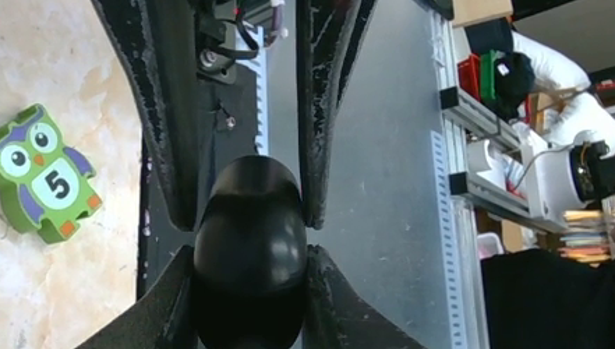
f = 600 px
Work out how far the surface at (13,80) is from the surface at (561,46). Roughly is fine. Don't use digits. one hundred ninety-one inches
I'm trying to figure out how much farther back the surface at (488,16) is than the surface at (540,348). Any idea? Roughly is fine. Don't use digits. seventy-six inches
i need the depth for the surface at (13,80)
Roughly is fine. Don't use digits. thirteen inches
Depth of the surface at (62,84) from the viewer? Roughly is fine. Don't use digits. fourteen inches
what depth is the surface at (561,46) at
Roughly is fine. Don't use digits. one hundred eighty-three inches
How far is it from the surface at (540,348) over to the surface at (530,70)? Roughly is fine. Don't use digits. ninety-eight inches
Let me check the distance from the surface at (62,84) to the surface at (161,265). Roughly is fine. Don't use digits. five inches
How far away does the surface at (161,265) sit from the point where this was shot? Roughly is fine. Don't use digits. sixteen inches
